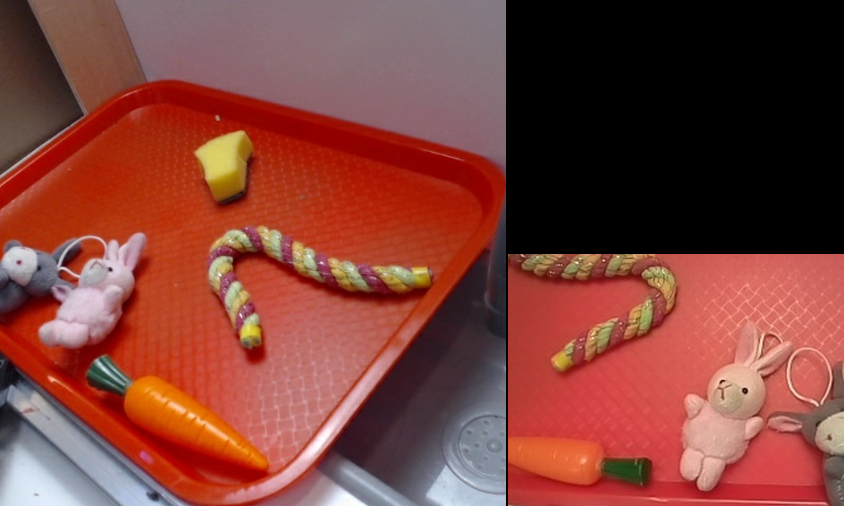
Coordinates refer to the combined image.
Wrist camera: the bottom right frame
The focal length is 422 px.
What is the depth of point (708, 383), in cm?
28.8
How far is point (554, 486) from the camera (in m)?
0.28
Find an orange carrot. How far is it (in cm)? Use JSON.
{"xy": [562, 459], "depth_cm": 26.8}
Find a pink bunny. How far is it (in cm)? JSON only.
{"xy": [725, 413], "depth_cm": 25.7}
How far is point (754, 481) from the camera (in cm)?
27.8
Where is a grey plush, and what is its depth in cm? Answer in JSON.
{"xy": [843, 435], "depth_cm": 24.6}
